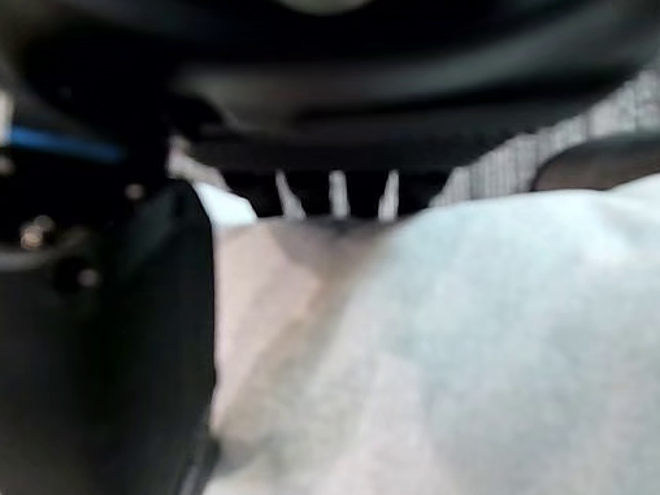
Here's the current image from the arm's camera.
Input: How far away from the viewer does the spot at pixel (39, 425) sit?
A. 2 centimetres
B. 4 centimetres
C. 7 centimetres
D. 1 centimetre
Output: C
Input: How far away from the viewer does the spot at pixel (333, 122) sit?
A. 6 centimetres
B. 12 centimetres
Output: A
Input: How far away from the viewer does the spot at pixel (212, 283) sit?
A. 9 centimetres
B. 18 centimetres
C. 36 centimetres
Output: A
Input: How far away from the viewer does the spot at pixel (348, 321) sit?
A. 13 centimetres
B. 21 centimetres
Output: A
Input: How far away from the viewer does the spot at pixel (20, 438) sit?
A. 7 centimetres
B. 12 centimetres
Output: A
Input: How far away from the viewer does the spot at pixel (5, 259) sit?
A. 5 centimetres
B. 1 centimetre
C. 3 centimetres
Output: A
